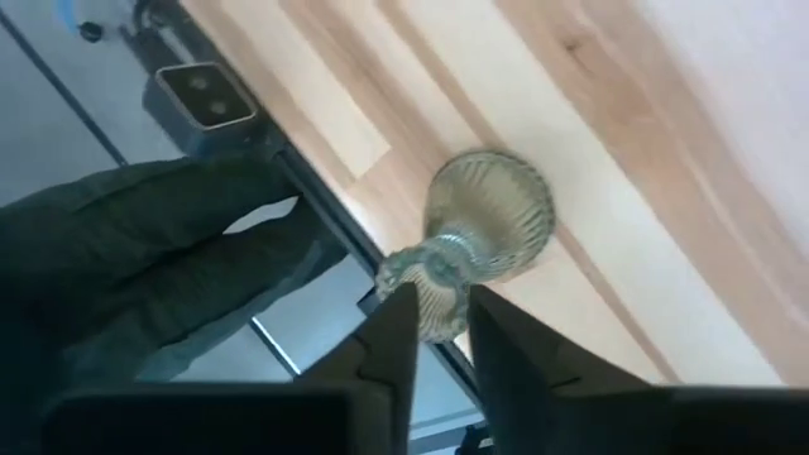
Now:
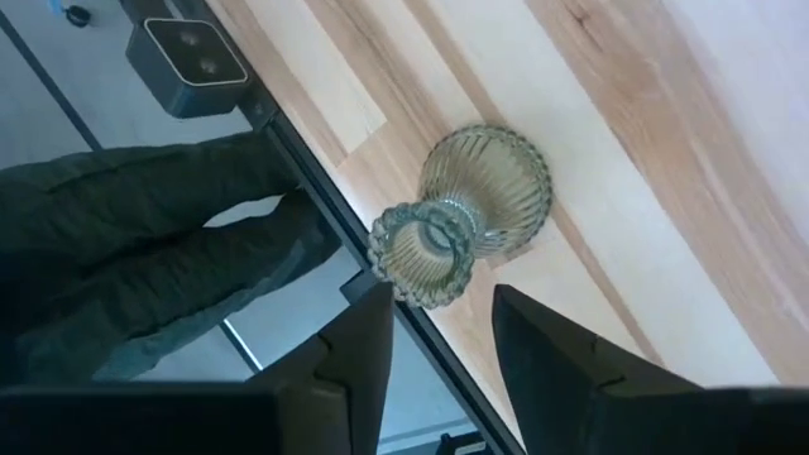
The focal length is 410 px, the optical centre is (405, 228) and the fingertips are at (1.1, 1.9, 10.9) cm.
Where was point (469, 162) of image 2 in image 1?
[472, 188]
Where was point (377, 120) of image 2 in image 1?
[381, 148]
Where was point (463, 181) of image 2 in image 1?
[466, 208]
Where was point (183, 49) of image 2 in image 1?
[195, 94]
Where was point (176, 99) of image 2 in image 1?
[191, 142]
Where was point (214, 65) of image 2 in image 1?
[223, 105]
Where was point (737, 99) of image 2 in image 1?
[729, 117]
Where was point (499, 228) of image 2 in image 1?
[504, 253]
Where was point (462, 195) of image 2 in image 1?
[465, 224]
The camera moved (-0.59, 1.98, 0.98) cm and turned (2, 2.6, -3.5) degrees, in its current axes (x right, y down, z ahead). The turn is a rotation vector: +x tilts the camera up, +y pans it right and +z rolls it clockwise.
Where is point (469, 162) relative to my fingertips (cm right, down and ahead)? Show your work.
In image 1: (472, 188)
Lens distortion: small
Corrected for the turn = (472, 188) rotated by (-2, -2.6, 3.5) degrees = (455, 206)
Disparity in y = 206 − 162 = 44 px
Pixels from centre = 206 − 228 = -22 px
Depth = (focal length × move down − pixels from centre × move ahead) / disparity = (410 × 1.98 − (-22) × 0.98) / 44 = (811.8 − (-21.56)) / 44 = 833.36 / 44 = 18.9 cm
Right of the camera = (x − centre x) × depth / focal length = (469 − 405) × 18.9 / 410 = 3.0 cm
Down from the camera = (y − centre y) × depth / focal length = (162 − 228) × 18.9 / 410 = -3.0 cm
Offset = (right, down, depth) − fingertips = (3.0, -3.0, 18.9) − (1.1, 1.9, 10.9) = (1.9, -4.9, 8.0) cm
Would the fingertips close on that exact spot? no
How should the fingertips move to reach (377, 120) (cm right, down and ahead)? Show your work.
In image 1: (381, 148)
Lens distortion: small
Corrected for the turn = (381, 148) rotated by (-2, -2.6, 3.5) degrees = (367, 161)
Disparity in y = 161 − 120 = 41 px
Pixels from centre = 161 − 228 = -67 px
Depth = (focal length × move down − pixels from centre × move ahead) / disparity = (410 × 1.98 − (-67) × 0.98) / 41 = (811.8 − (-65.66)) / 41 = 877.46 / 41 = 21.4 cm
Right of the camera = (x − centre x) × depth / focal length = (377 − 405) × 21.4 / 410 = -1.5 cm
Down from the camera = (y − centre y) × depth / focal length = (120 − 228) × 21.4 / 410 = -5.6 cm
Offset = (right, down, depth) − fingertips = (-1.5, -5.6, 21.4) − (1.1, 1.9, 10.9) = (-2.6, -7.5, 10.5) cm
Would the fingertips close on that exact spot? no
